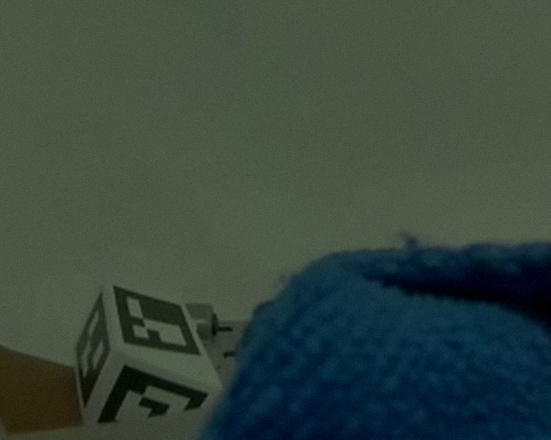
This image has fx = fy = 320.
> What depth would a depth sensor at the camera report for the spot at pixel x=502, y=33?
32.5 centimeters
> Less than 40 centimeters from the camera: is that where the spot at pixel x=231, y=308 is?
nope
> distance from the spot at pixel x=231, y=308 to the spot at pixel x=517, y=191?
60.5 centimeters
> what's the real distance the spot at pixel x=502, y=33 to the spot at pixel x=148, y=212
69.6 centimeters
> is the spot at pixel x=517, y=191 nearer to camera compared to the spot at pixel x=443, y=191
yep
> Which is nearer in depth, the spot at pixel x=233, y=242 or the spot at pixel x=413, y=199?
the spot at pixel x=413, y=199
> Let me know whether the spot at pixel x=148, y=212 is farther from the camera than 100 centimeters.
nope
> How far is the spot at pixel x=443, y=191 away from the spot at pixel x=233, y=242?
47.3 centimeters
